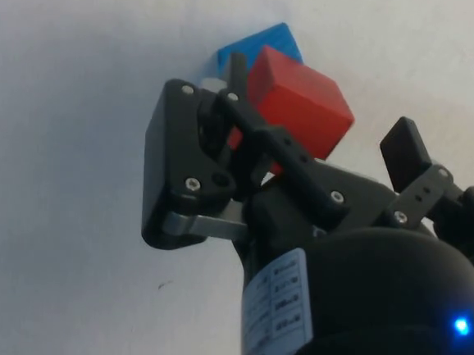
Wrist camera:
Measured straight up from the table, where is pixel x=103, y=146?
0 centimeters.
